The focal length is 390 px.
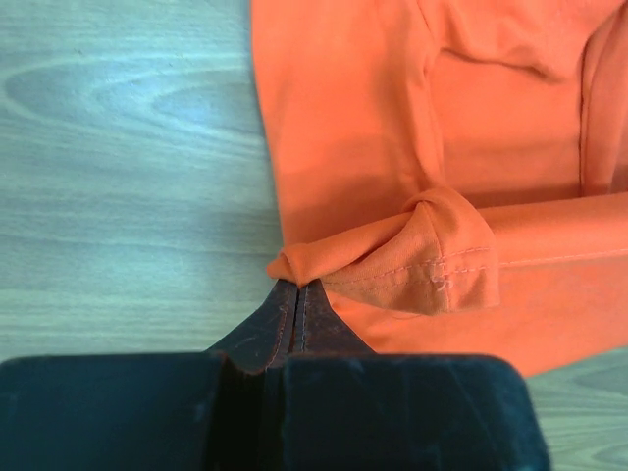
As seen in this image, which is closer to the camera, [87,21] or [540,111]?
[87,21]

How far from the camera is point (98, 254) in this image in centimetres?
17.9

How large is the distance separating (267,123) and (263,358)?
0.122 metres

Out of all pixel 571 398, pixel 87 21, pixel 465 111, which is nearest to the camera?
pixel 87 21

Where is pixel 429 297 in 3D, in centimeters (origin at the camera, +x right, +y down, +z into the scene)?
(3.9, 2.0, 13.4)

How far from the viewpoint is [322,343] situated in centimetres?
8.2

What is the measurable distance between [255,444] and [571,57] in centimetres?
20.6

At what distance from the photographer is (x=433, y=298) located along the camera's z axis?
0.133 metres

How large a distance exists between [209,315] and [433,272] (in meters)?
0.119

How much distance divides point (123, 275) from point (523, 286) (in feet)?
0.652

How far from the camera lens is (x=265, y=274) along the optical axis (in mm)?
195

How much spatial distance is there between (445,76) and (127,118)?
0.142 metres

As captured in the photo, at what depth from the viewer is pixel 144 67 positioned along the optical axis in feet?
0.517

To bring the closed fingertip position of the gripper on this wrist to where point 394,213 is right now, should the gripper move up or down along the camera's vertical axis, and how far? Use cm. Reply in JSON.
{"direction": "up", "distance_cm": 2.9}

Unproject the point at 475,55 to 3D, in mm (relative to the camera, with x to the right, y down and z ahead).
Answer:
(70, -82, 167)

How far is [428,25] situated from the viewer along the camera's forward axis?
0.157 meters

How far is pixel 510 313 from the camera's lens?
0.199 meters

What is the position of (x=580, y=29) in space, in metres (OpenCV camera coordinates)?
(0.117, -0.094, 0.169)

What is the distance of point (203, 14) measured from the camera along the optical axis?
15.4 centimetres

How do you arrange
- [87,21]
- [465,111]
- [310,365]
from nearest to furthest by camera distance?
[310,365]
[87,21]
[465,111]

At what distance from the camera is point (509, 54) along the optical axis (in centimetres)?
16.9

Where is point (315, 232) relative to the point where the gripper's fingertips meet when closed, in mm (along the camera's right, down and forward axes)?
(5, -20, 27)

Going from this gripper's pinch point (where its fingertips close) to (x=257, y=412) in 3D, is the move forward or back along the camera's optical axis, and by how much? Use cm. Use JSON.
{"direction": "back", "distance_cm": 9.8}

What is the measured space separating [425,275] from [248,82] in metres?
0.109

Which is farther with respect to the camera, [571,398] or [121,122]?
[571,398]

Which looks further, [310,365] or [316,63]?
[316,63]

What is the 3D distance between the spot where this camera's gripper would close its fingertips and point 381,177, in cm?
6.3
